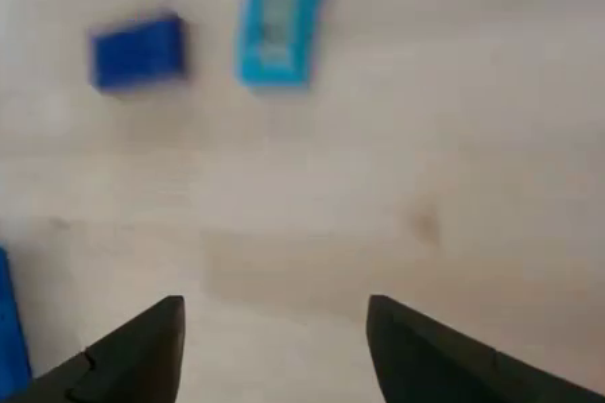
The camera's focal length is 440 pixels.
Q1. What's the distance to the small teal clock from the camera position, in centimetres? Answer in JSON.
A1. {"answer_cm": 22.5}

